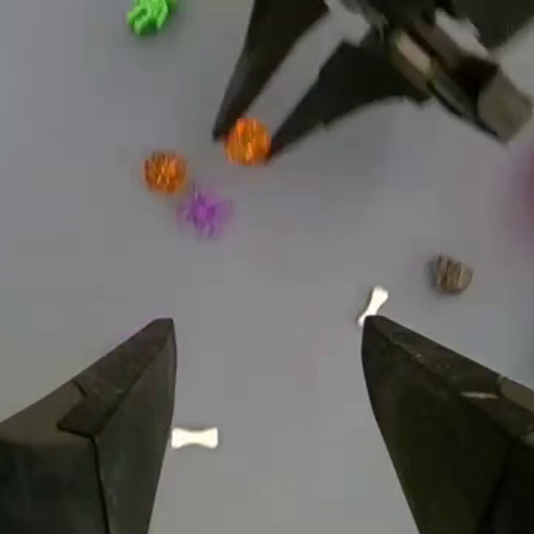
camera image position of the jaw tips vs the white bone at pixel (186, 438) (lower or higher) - Higher
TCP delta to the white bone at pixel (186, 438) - 3.0 centimeters left; 12.0 centimeters down; 11.1 centimeters forward
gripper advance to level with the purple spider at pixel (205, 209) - 16.5 centimeters
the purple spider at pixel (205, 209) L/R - Left
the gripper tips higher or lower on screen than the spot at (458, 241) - Lower
